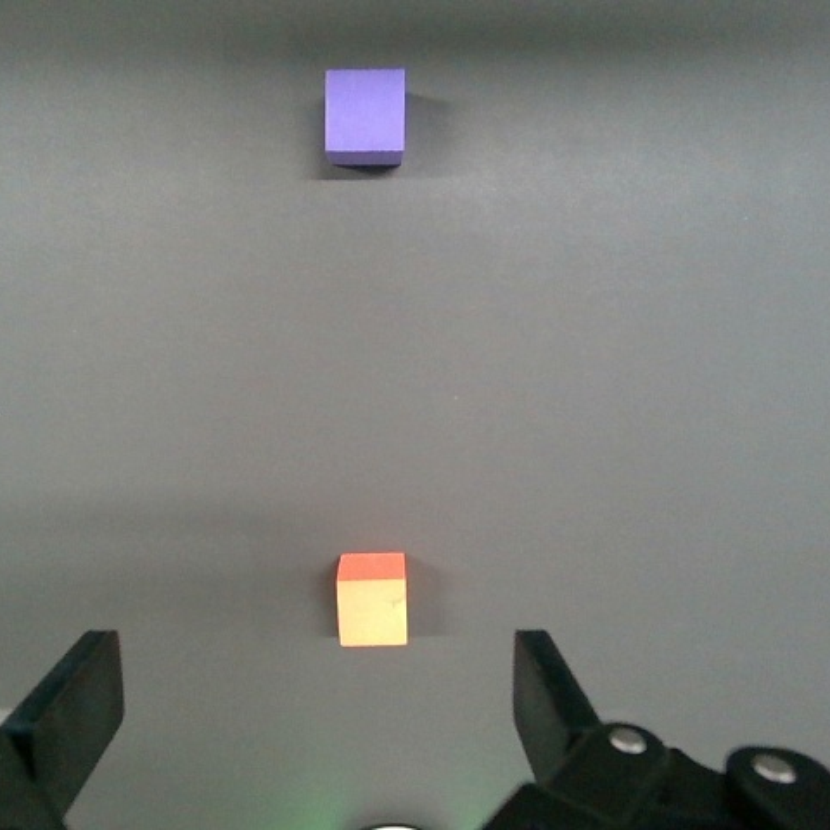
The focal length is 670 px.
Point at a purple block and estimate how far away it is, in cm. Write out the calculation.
Location: (365, 99)
Endpoints: (325, 117), (403, 117)
Size in pixels = 403 - 325 = 78 px
Physical size ~ 6.1 cm
Depth = focal length * physical size / size in pixels = 670 * 6.1 / 78 = 52.4 cm
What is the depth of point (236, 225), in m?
0.593
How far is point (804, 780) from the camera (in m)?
0.094
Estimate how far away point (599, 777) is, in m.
0.098
